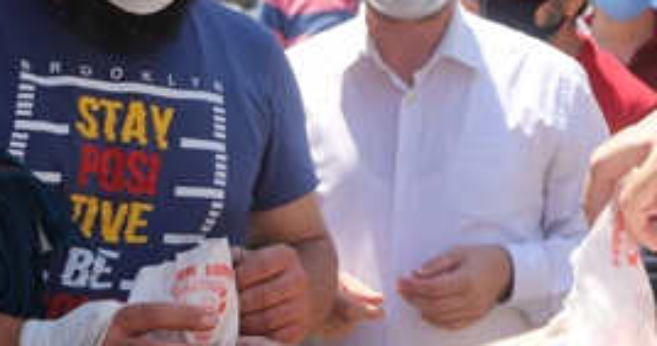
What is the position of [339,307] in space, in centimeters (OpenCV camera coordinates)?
(2, 25, 320)

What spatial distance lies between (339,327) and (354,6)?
8.73ft

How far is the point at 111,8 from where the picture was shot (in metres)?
2.72

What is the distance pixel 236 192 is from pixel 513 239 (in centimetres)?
95

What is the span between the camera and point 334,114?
3.56 m

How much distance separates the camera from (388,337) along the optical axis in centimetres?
343

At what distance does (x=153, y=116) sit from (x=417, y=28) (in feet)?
3.79

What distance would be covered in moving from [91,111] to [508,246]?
110cm

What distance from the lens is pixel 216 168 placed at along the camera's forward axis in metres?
2.70

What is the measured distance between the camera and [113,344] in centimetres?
231

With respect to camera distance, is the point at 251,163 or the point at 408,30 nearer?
the point at 251,163

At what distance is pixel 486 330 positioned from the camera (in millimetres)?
3496

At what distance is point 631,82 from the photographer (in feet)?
15.3

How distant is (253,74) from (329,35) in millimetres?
945

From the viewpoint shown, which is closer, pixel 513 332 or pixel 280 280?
pixel 280 280

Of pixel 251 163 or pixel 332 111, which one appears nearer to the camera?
pixel 251 163

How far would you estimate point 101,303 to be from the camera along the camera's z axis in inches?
92.7

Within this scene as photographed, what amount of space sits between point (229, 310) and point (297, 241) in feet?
1.80

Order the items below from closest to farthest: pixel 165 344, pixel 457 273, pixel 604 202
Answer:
pixel 604 202 < pixel 165 344 < pixel 457 273

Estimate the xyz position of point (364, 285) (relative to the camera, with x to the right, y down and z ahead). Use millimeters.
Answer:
(70, 222, 3363)

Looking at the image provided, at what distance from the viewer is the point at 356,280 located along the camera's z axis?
11.1 ft

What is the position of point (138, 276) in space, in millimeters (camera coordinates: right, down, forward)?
(-270, 147, 2450)

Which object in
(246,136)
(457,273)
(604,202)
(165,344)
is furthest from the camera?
(457,273)
